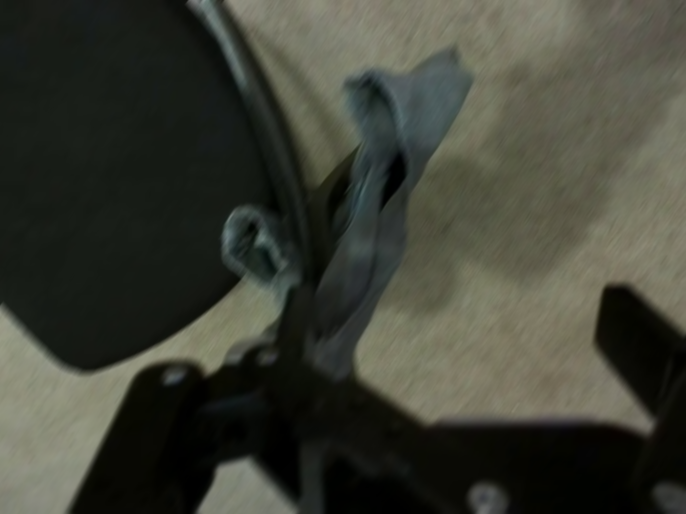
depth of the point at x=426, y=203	110 cm
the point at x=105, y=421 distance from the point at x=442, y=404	88 cm
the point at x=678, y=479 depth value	7 cm
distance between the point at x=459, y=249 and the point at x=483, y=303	14 cm
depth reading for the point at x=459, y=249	113 cm
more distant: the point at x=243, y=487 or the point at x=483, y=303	The point at x=243, y=487
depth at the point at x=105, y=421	141 cm
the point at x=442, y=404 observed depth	129 cm
